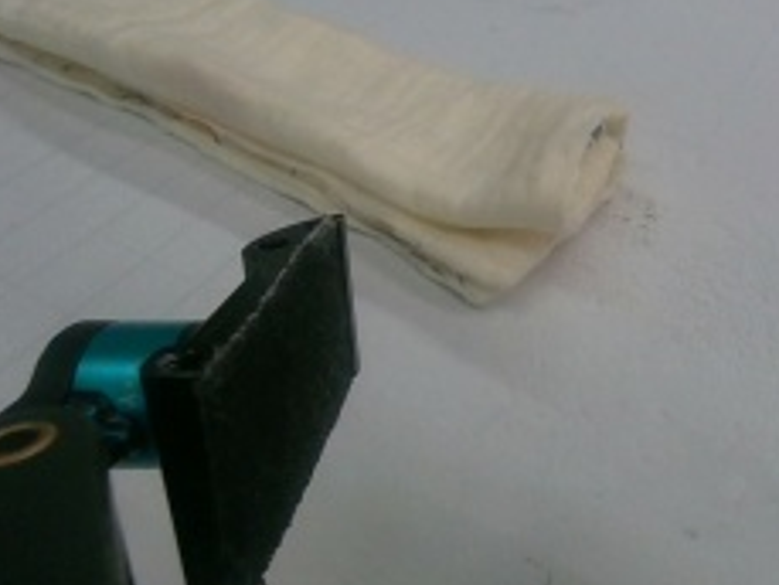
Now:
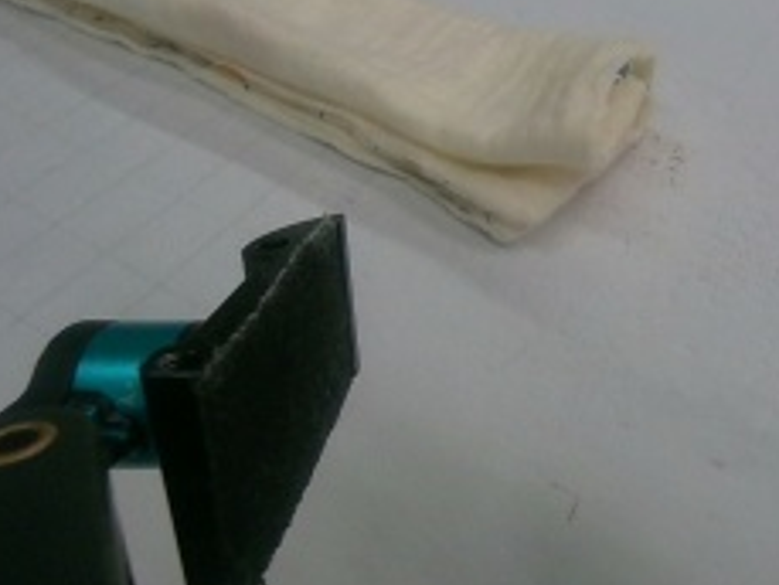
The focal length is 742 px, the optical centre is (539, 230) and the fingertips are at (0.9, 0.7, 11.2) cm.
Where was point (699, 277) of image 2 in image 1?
[672, 338]
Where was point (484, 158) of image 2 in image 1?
[457, 220]
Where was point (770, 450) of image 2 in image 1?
[743, 519]
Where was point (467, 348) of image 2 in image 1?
[441, 415]
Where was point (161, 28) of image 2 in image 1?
[131, 82]
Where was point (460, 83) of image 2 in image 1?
[434, 142]
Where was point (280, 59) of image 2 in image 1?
[252, 116]
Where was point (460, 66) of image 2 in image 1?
[434, 124]
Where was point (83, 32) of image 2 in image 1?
[50, 82]
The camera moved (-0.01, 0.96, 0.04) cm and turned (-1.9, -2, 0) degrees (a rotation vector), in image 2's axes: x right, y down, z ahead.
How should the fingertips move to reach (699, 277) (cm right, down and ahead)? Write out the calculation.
Same point in image 1: (672, 338)
Lens distortion: small
With the camera's turn undone = (672, 338) rotated by (1.9, 2, 0) degrees = (698, 314)
Disparity in y = 314 - 277 = 37 px
Pixels from centre = 314 - 230 = 84 px
Depth = (focal length × move down - pixels from centre × move ahead) / disparity = (742 × 0.96 - 84 × 0.04) / 37 = (712.32 - 3.36) / 37 = 708.96 / 37 = 19.2 cm
Right of the camera = (x - centre x) × depth / focal length = (699 - 539) × 19.2 / 742 = 4.1 cm
Down from the camera = (y - centre y) × depth / focal length = (277 - 230) × 19.2 / 742 = 1.2 cm
Offset = (right, down, depth) - fingertips = (4.1, 1.2, 19.2) - (0.9, 0.7, 11.2) = (3.2, 0.5, 8.0) cm
Would the fingertips close on that exact spot? no
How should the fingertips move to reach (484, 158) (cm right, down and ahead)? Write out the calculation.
Same point in image 1: (457, 220)
Lens distortion: small
With the camera's turn undone = (457, 220) rotated by (1.9, 2, 0) degrees = (483, 195)
Disparity in y = 195 - 158 = 37 px
Pixels from centre = 195 - 230 = -35 px
Depth = (focal length × move down - pixels from centre × move ahead) / disparity = (742 × 0.96 - (-35) × 0.04) / 37 = (712.32 - (-1.4)) / 37 = 713.72 / 37 = 19.3 cm
Right of the camera = (x - centre x) × depth / focal length = (484 - 539) × 19.3 / 742 = -1.4 cm
Down from the camera = (y - centre y) × depth / focal length = (158 - 230) × 19.3 / 742 = -1.9 cm
Offset = (right, down, depth) - fingertips = (-1.4, -1.9, 19.3) - (0.9, 0.7, 11.2) = (-2.3, -2.6, 8.1) cm
Would the fingertips close on that exact spot? no
